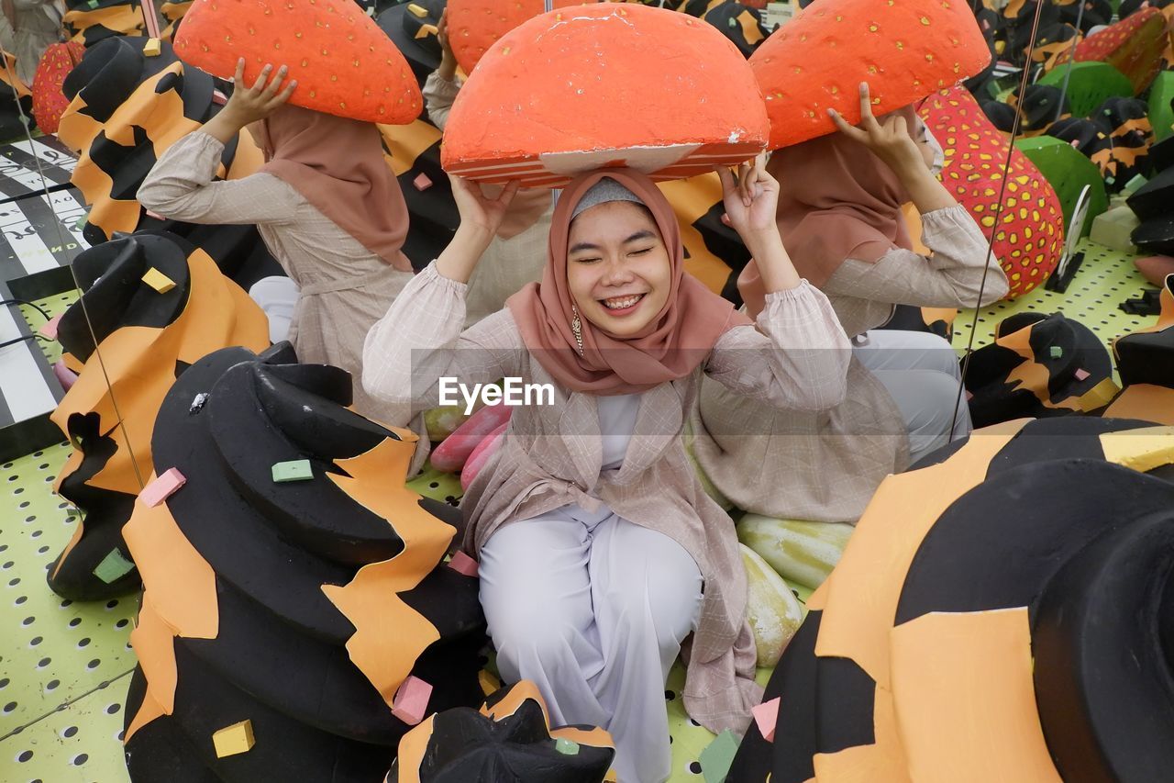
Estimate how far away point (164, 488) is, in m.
0.95
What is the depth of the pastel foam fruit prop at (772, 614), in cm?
122.6
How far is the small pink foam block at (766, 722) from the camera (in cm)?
71.9
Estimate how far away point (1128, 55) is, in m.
2.21
